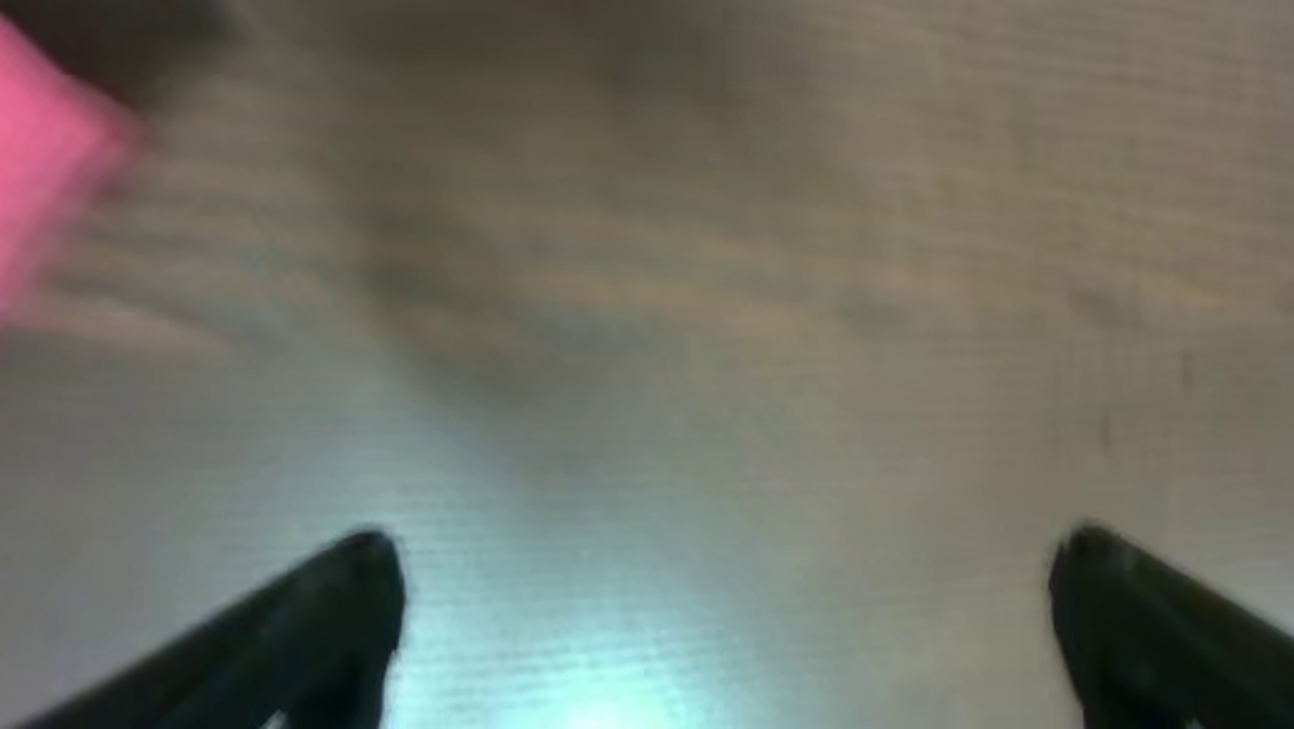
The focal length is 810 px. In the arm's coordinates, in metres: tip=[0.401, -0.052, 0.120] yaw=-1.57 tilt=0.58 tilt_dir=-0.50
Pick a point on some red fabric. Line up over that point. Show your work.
Red fabric: at (26, 130)
Spot straight below the gripper: (583, 426)
Error right in the picture ≈ -0.099 m
Error up in the picture ≈ 0.059 m
Picture right, in the arm's axes = (cos(yaw), sin(yaw)) = (cos(-1.57), sin(-1.57)) = (0.001, -1.000)
Picture up, in the arm's axes = (-sin(yaw), cos(yaw)) = (1.000, 0.001)
Move = error right × picture right + error up × picture up = -0.099 × (0.001, -1.000) + 0.059 × (1.000, 0.001) = (0.059, 0.099) m
Goal = tip + move = (0.401, -0.052) + (0.059, 0.099) = (0.460, 0.047) m
Distance to move = √(0.059² + 0.099²) = 0.115 m
Lined up before moving (within 0.02 m)? 0.115 ≥ 0.02, so no
